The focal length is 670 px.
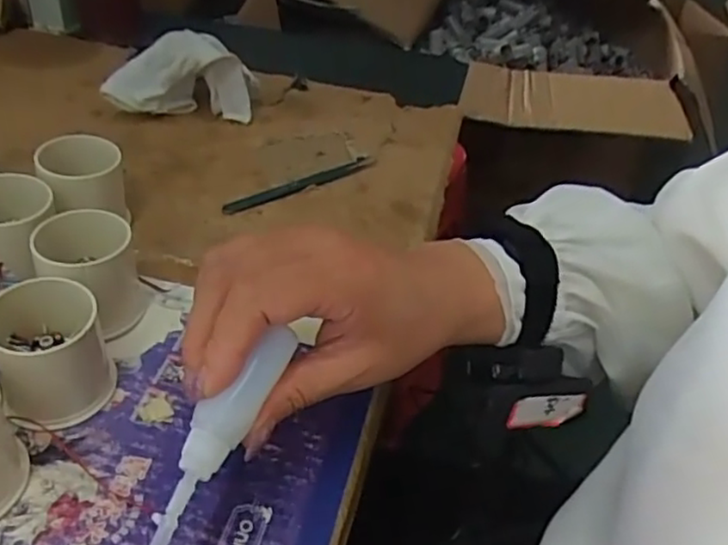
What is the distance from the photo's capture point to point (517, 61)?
5.017ft

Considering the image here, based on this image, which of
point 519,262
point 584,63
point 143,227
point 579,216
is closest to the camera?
point 519,262

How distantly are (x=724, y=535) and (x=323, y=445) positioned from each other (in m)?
0.162

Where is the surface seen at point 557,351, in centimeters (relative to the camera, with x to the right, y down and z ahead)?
(9.4, 3.9, 34.4)

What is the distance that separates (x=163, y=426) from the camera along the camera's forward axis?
1.013 ft

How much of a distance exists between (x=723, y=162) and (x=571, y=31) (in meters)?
1.523

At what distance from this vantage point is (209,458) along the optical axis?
240 millimetres

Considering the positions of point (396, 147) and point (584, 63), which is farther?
point (584, 63)

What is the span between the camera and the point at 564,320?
1.132 ft

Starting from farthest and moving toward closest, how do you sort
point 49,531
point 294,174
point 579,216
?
point 294,174 → point 579,216 → point 49,531

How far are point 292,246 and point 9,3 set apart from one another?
560 millimetres

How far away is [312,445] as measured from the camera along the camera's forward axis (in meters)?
0.313

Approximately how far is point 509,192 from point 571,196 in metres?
0.944

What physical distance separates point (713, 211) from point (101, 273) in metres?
0.308

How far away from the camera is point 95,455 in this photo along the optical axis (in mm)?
292

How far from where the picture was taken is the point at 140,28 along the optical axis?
709 millimetres

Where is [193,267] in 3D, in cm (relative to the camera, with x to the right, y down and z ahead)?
(-10.5, -0.3, 39.9)

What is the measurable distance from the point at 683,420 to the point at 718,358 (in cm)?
2.4

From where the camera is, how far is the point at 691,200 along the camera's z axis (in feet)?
1.213

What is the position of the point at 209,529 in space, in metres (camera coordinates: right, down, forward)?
(-0.065, 0.107, 0.272)

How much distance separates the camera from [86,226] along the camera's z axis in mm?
348

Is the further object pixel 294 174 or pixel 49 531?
pixel 294 174

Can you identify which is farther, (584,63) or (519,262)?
(584,63)
